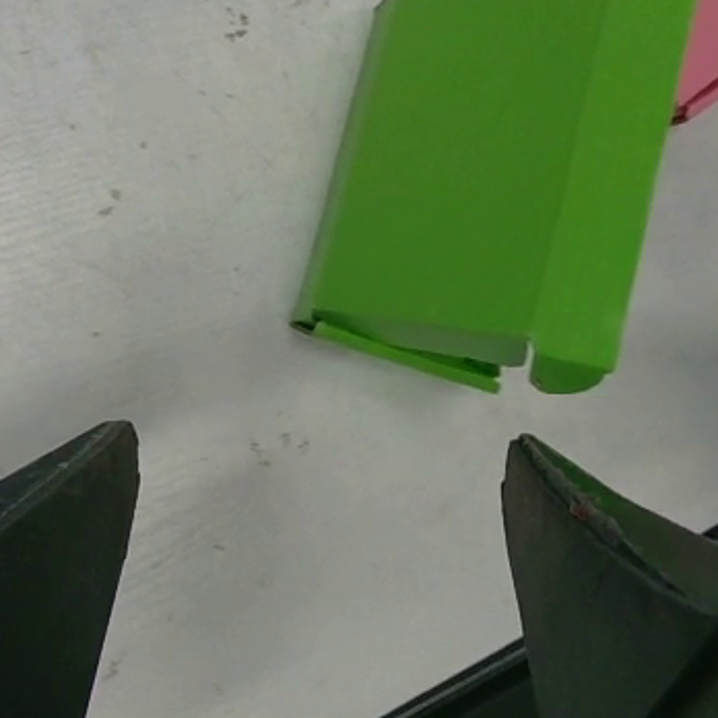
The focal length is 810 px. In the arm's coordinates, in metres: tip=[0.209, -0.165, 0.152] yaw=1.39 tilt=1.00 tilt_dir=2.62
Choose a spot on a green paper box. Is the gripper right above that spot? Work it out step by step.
Green paper box: pixel (483, 225)
Spot straight below the gripper: (142, 412)
Gap right in the picture ≈ 0.084 m
Gap up in the picture ≈ 0.058 m
Picture right, in the arm's axes = (cos(yaw), sin(yaw)) = (cos(1.39), sin(1.39)) = (0.180, 0.984)
Picture up, in the arm's axes = (-sin(yaw), cos(yaw)) = (-0.984, 0.180)
Move = gap right × picture right + gap up × picture up = 0.084 × (0.180, 0.984) + 0.058 × (-0.984, 0.180) = (-0.042, 0.093) m
Target = tip + move = (0.209, -0.165) + (-0.042, 0.093) = (0.167, -0.072) m
Distance to move = √((-0.042)² + 0.093²) = 0.102 m
Lined up (within 0.02 m)? 0.102 ≥ 0.02, so no
